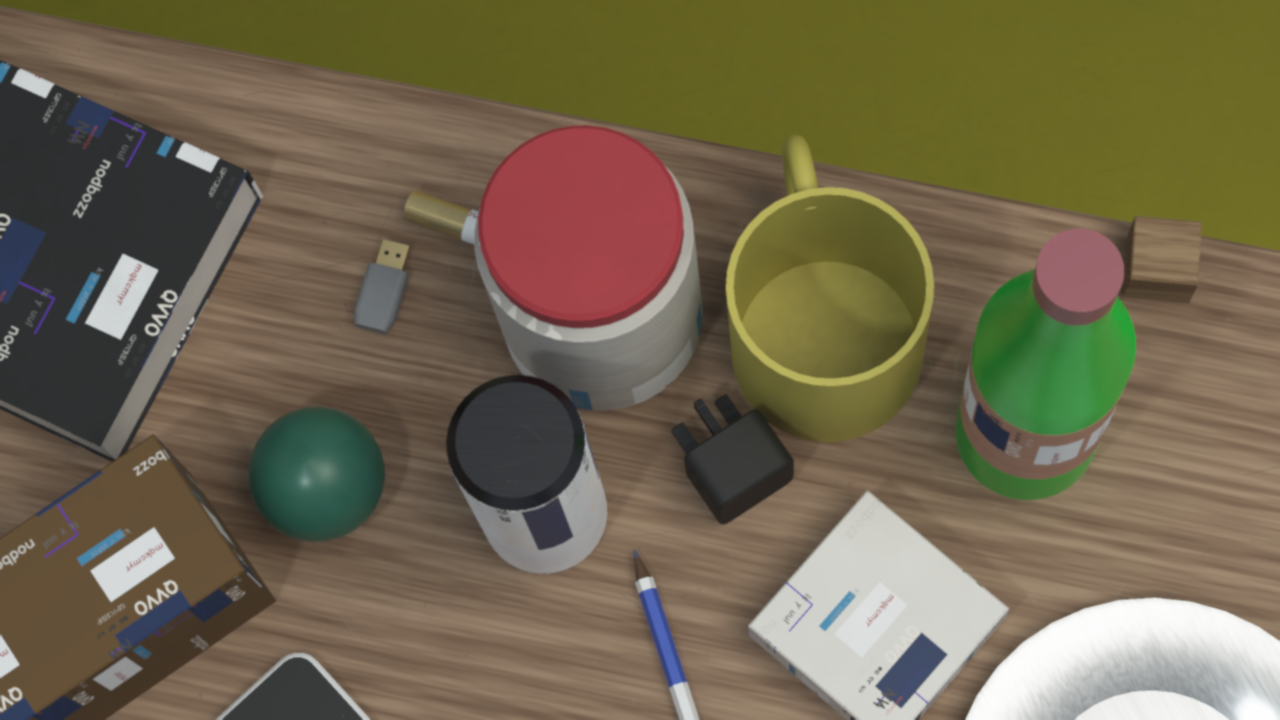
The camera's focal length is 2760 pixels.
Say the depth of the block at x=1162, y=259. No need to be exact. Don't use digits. forty-six inches
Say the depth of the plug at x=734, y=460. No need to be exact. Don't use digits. forty-five inches
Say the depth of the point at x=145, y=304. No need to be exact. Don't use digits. forty-six inches
